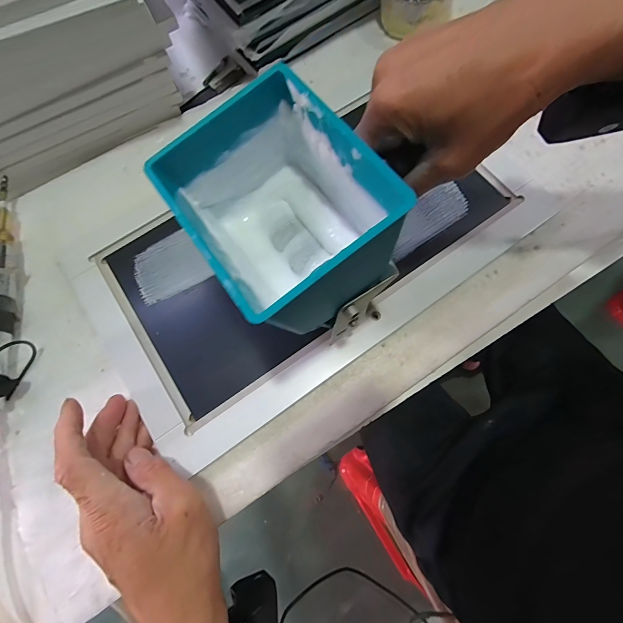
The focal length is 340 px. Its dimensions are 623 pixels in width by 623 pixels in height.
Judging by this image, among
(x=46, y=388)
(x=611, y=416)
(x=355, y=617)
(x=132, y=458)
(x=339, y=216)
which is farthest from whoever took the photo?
(x=355, y=617)

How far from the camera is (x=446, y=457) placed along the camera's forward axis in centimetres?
46.8

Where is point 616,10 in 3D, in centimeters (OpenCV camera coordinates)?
(13.2, -13.1, 14.9)

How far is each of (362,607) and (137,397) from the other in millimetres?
1032

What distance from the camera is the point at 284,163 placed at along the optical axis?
23.5cm

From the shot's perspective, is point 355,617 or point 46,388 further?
point 355,617

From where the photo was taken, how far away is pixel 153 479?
0.237m

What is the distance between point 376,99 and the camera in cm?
18.5

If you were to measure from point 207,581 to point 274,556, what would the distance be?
2.930 feet

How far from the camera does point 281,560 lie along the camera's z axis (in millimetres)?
955

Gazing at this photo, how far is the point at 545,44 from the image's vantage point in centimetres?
15.9

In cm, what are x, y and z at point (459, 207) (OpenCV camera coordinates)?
(14.5, -10.2, 33.7)

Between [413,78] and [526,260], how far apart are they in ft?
0.751

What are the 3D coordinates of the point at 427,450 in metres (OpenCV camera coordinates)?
(0.161, 0.194, 0.479)

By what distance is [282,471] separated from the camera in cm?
28.5

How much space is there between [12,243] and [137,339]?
17.1 centimetres

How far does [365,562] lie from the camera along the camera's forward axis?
95.1 cm

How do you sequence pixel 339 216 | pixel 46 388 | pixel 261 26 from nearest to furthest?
1. pixel 339 216
2. pixel 46 388
3. pixel 261 26

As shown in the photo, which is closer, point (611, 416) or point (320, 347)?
point (320, 347)

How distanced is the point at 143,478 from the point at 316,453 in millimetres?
130

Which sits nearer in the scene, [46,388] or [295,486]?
[46,388]

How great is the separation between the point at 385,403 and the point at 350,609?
991 mm

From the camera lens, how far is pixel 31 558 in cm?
27.5
